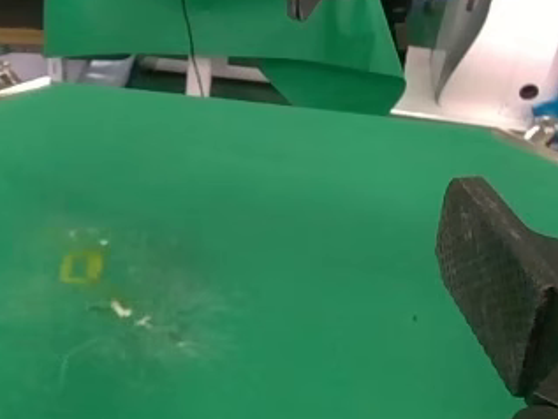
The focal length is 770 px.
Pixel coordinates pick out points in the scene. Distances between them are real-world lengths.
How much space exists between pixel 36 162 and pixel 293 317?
0.27 m

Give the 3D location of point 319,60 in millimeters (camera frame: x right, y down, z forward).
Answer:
(65, -253, 1317)

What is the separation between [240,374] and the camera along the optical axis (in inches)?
20.53

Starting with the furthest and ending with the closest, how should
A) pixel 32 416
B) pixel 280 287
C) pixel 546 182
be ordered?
pixel 546 182
pixel 280 287
pixel 32 416

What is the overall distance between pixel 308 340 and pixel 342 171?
0.21 metres

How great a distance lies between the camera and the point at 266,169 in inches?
27.88

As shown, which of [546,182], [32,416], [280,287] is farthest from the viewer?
[546,182]

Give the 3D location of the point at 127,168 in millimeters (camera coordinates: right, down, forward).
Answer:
(-136, -37, 676)

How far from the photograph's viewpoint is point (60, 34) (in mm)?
1392

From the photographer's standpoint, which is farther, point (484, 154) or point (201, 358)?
point (484, 154)

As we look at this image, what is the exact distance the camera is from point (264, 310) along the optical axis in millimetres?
572

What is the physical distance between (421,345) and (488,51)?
4.685 ft

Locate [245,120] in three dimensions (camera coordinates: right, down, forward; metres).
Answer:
(-0.035, -0.089, 0.768)

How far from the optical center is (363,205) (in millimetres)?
691

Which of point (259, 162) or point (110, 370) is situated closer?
point (110, 370)

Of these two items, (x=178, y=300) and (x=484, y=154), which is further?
(x=484, y=154)

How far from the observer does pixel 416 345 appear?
0.57 metres

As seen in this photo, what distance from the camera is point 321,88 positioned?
135.4cm

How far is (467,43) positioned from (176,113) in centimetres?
128.6

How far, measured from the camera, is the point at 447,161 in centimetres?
76.5

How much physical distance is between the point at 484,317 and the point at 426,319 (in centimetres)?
45.4

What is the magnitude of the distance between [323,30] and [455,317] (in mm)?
788

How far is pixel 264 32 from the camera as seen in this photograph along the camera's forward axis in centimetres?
131.9
